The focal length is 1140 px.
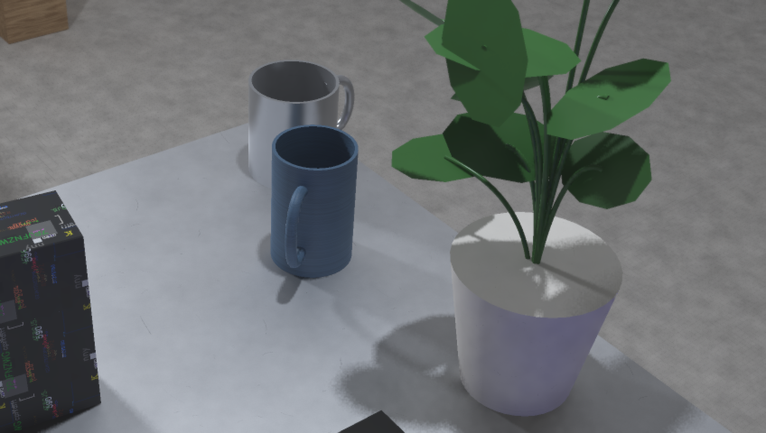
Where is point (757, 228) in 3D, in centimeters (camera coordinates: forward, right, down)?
(267.4, 88.0, 2.9)

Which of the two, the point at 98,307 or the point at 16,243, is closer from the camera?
the point at 16,243

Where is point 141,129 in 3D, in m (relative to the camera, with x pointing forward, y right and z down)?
(2.853, -0.606, -0.219)

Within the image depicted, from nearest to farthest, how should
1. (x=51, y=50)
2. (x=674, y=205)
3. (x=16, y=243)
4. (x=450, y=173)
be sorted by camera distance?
(x=16, y=243), (x=450, y=173), (x=674, y=205), (x=51, y=50)

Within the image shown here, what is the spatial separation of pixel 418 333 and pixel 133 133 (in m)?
2.005

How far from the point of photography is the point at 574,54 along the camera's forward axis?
0.689 meters

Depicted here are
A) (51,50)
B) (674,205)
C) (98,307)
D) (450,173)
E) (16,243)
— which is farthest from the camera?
(51,50)

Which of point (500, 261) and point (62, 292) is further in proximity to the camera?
point (500, 261)

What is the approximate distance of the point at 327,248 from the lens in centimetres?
100.4

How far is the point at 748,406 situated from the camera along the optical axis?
85.78 inches

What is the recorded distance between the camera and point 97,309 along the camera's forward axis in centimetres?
96.4

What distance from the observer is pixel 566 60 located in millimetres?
683

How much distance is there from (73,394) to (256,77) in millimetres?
394

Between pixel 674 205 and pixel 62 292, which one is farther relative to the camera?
pixel 674 205

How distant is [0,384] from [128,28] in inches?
103.05

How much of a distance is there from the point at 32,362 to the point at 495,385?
34.5 cm

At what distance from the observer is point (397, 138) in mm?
2900

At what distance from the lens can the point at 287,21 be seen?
134.27 inches

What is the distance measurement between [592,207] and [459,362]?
72.71 inches

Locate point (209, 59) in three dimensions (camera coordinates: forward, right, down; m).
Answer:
(3.177, -0.486, -0.438)

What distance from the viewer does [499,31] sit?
0.662m

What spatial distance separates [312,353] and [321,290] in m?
0.083

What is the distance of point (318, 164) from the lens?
40.71 inches
